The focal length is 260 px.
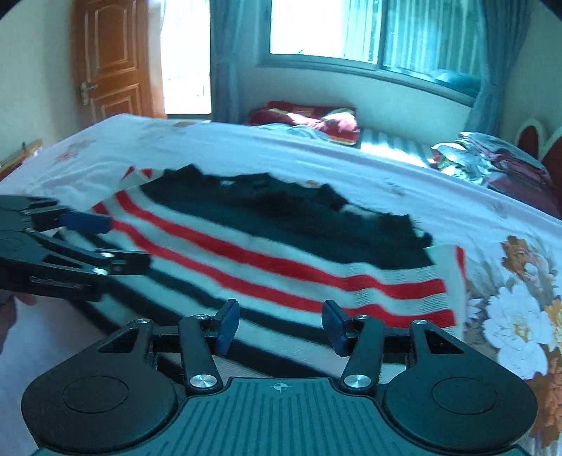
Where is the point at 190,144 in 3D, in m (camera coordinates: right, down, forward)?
(-0.182, -0.197, 0.484)

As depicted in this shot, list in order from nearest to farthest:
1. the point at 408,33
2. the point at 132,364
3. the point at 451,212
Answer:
1. the point at 132,364
2. the point at 451,212
3. the point at 408,33

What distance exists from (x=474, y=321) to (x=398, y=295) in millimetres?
97

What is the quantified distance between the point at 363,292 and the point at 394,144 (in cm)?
150.2

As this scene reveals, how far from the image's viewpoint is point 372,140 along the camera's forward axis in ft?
4.700

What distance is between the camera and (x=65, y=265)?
116mm

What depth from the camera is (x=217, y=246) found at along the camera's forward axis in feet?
0.812

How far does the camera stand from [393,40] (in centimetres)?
129.6

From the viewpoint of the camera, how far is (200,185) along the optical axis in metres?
0.349

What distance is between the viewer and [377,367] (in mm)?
62

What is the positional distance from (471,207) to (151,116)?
2.689 metres

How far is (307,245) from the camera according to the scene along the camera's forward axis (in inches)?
10.19

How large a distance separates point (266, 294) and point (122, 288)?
13.6 centimetres

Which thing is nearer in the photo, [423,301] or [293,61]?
[423,301]

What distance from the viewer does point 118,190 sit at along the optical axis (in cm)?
30.4

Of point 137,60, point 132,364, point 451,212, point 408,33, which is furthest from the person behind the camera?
point 137,60

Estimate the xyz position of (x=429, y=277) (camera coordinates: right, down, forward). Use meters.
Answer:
(0.144, 0.034, 0.225)

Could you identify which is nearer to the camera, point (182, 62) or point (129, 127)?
point (129, 127)

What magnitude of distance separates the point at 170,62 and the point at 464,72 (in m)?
3.465

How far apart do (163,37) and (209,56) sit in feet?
3.737

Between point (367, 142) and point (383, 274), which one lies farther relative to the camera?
point (367, 142)

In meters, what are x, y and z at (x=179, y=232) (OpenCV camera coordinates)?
(-0.105, -0.010, 0.260)

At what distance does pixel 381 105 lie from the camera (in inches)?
60.05
